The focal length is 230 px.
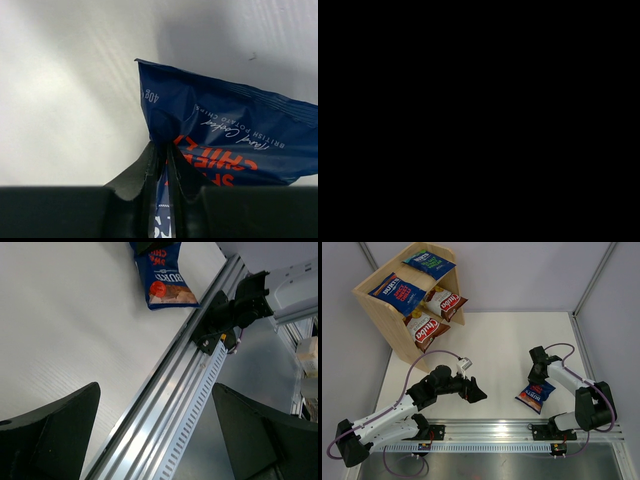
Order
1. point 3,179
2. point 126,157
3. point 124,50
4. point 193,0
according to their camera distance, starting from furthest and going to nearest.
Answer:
point 3,179 > point 126,157 > point 124,50 > point 193,0

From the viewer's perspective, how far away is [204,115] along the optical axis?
0.474ft

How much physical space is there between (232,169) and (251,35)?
85mm

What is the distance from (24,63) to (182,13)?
112 mm

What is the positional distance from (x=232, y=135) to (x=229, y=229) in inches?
4.87

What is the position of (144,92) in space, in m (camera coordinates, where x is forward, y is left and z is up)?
(0.141, 0.009, 0.016)

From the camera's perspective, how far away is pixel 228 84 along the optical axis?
0.15 metres

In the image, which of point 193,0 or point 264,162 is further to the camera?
point 264,162

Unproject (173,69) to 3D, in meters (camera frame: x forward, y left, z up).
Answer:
(0.143, -0.009, 0.030)

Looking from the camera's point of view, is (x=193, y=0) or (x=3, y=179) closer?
(x=193, y=0)

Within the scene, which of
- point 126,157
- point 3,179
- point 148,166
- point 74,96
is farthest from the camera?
point 3,179

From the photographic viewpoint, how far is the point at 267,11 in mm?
126

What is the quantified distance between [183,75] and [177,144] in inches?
1.71

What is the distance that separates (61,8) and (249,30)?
111 millimetres

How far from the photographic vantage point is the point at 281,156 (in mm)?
152

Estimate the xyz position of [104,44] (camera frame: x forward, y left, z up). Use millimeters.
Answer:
(147, 34, 47)

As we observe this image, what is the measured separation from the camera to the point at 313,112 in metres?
0.14

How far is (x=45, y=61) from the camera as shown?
0.16 meters

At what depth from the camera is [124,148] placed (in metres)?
0.19

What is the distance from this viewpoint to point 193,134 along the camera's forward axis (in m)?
0.15

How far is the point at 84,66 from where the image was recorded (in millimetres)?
157

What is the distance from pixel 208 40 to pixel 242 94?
4.1 cm
